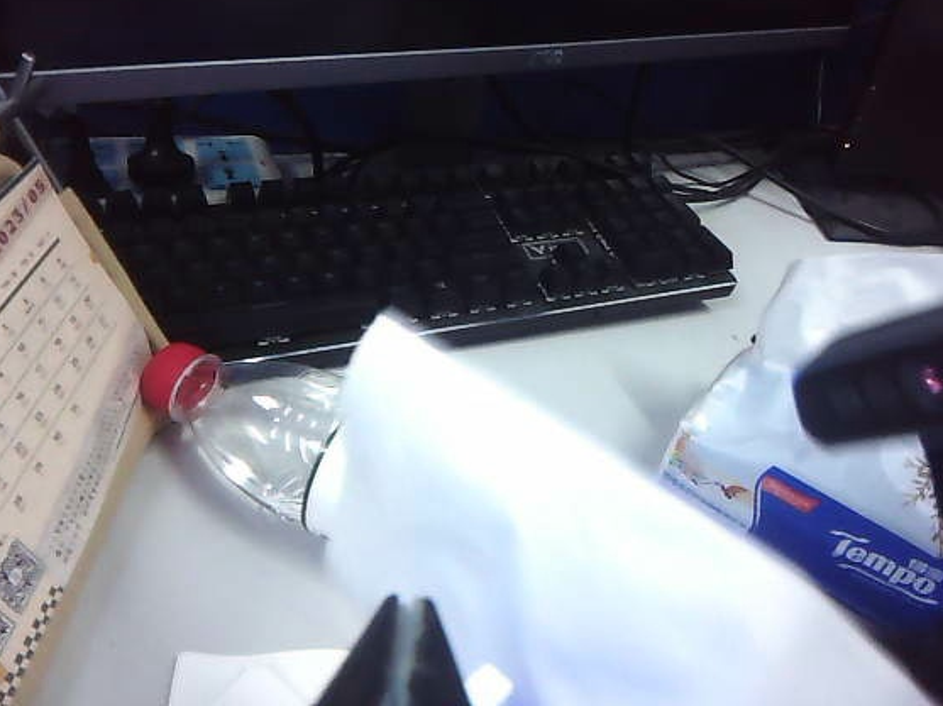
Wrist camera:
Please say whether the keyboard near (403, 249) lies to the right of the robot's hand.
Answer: No.
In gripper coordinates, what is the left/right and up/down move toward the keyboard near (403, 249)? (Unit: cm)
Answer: 4.1 cm left; 11.3 cm down.
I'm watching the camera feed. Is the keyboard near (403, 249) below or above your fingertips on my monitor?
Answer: Above.
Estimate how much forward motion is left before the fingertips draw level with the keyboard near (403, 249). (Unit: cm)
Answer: Roughly 34.5 cm.
